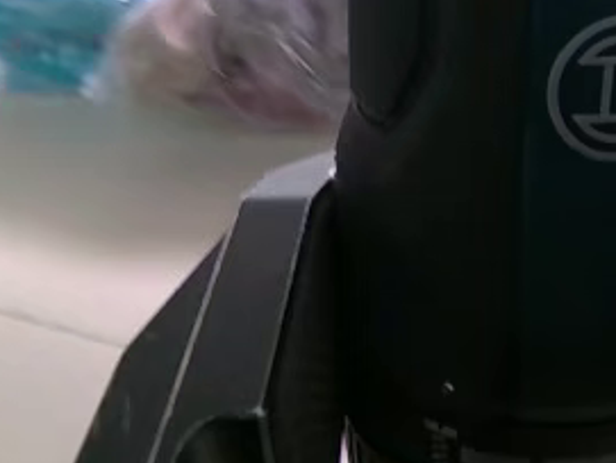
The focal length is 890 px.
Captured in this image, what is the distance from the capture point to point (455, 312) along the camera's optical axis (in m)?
0.073

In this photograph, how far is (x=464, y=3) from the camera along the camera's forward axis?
0.203 ft

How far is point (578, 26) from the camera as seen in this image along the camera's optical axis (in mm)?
60

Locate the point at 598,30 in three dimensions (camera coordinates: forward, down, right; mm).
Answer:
(60, -14, 21)

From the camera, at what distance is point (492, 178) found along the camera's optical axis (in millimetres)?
66

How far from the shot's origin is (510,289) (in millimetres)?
70

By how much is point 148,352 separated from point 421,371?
0.91 inches

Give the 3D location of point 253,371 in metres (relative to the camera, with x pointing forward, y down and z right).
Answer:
(0.064, 0.009, -0.003)

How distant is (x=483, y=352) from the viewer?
0.073 metres

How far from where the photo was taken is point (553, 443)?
0.075 metres

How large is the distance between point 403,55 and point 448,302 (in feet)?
0.067

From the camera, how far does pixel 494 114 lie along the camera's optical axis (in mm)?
64

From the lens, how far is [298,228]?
76 mm

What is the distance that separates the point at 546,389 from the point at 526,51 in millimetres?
29

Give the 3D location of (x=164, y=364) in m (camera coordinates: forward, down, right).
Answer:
(0.067, 0.009, -0.010)
